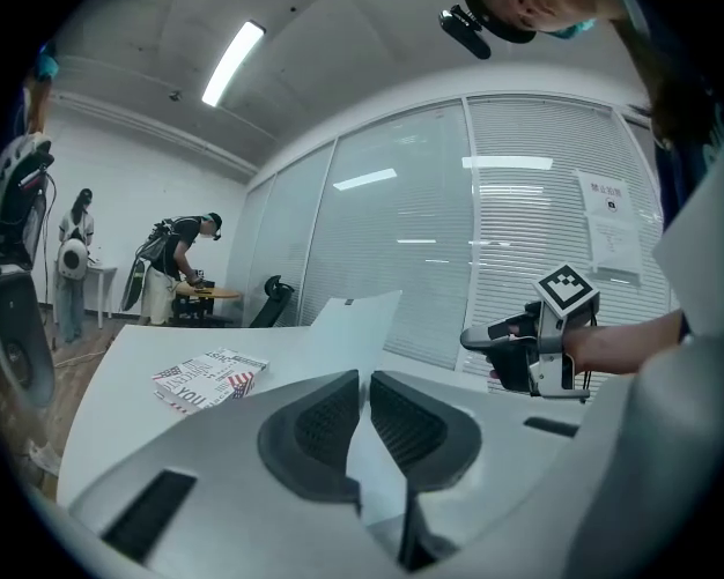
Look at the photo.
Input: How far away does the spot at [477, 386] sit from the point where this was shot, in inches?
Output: Estimated at 20.0 in.
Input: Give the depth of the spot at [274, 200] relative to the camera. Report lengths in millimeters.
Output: Estimated at 1787 mm.
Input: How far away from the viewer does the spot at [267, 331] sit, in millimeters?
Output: Around 806 mm.
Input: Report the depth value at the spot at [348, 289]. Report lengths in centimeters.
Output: That's 103.9 cm.
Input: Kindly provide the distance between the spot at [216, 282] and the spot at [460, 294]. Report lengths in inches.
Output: Approximately 128.5 in.
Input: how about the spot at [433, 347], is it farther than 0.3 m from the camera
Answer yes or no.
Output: Yes
